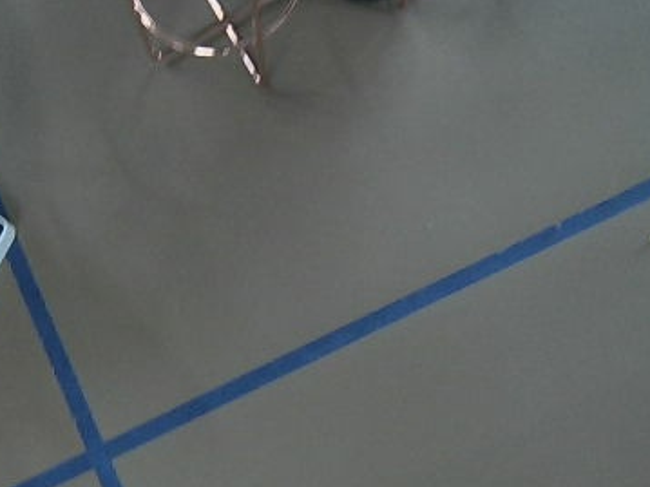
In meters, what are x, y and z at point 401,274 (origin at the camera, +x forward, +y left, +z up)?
(0.447, -0.040, -0.016)

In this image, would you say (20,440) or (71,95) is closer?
(20,440)

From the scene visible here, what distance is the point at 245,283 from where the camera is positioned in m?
0.444

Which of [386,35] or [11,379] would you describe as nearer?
[11,379]

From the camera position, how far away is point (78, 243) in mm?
445

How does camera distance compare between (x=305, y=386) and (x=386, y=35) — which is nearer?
(x=305, y=386)

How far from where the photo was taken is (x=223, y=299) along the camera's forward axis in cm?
44.2

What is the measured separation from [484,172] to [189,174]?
158mm

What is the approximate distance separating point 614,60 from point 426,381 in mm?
203

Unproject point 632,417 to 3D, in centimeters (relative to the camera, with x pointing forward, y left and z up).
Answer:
(43.6, -15.6, -8.9)

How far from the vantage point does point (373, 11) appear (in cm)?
47.6

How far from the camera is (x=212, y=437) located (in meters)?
0.426

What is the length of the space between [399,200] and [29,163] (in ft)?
0.661

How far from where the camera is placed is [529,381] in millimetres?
438

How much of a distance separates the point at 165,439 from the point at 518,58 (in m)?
0.279

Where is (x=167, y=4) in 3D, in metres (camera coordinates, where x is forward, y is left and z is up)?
(0.473, 0.088, 0.133)

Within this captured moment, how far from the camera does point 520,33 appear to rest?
477mm

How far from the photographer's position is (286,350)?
437mm

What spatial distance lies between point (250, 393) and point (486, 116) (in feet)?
0.640

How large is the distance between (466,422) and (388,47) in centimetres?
20.6

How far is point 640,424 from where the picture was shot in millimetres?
435
